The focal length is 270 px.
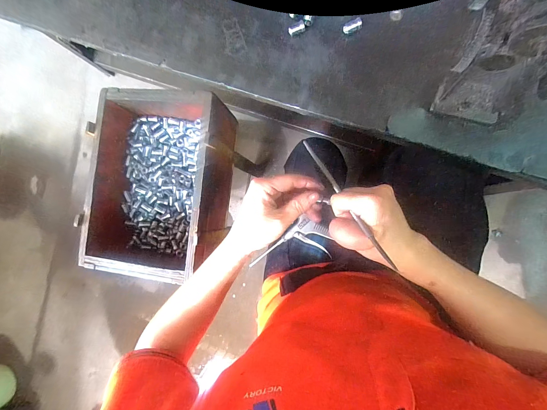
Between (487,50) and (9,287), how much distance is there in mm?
1864

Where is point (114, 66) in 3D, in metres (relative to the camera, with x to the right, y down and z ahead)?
(-0.625, -0.543, 1.037)

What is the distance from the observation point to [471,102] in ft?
1.170

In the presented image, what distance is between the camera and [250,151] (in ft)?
3.327

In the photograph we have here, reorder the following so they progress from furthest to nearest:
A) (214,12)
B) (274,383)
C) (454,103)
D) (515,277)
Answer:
(515,277) → (214,12) → (454,103) → (274,383)

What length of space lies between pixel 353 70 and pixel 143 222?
52.1 cm

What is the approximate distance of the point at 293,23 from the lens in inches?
15.65

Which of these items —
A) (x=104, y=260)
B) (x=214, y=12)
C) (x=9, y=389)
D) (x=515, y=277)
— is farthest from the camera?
(x=9, y=389)

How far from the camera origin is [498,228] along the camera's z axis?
0.905 metres

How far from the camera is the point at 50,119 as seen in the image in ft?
4.028

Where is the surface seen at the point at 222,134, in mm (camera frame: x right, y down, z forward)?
(-105, -143, 539)

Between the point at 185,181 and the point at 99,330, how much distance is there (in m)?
0.974

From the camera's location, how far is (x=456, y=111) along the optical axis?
0.362 metres

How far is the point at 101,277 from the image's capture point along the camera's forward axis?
112.7 centimetres

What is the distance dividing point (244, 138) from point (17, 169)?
111.6 centimetres

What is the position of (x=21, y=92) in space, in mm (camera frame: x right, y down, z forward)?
(-1173, -524, 1233)

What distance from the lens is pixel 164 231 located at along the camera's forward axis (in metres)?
0.606

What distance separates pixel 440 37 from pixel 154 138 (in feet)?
1.819

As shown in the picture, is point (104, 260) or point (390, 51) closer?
point (390, 51)

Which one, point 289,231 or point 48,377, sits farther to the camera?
point 48,377

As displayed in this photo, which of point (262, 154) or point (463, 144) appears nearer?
point (463, 144)

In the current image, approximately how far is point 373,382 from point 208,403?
0.133 metres

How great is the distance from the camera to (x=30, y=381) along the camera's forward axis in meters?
1.213
